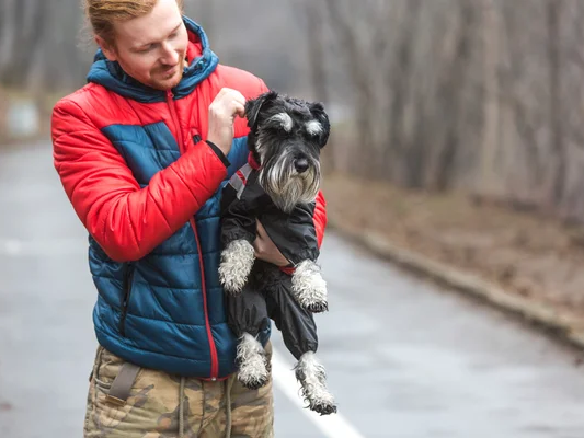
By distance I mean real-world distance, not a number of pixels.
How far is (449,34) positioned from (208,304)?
20.0 meters

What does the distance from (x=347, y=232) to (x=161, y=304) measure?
14428 millimetres

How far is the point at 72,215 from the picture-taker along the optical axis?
797 inches

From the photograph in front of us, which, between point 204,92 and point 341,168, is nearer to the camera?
point 204,92

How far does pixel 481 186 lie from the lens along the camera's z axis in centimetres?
2321

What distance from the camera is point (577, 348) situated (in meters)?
10.7

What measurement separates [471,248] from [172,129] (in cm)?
1373

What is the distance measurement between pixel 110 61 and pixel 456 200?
18.6m

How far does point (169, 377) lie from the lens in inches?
149

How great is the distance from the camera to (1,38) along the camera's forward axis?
63933mm

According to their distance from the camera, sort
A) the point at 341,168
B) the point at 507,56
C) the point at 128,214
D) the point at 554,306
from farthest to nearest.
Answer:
the point at 341,168 → the point at 507,56 → the point at 554,306 → the point at 128,214

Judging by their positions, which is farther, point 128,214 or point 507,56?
point 507,56

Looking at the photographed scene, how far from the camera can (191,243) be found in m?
3.65

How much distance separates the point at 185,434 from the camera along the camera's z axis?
3771mm

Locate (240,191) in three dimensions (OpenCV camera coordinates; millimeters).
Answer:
(-157, -85, 3642)

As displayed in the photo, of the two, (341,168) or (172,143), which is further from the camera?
(341,168)

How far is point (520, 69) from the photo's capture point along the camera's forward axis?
2310cm

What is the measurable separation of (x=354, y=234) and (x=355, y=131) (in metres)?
13.3

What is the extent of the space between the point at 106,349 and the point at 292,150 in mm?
911

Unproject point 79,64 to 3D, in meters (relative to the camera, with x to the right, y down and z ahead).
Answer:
(-13.98, -10.19, 78.34)

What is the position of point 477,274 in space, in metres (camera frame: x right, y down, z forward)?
(2.31, 0.69, 14.86)

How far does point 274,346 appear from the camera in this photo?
10.5m

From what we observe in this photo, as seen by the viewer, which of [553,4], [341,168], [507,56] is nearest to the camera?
[553,4]
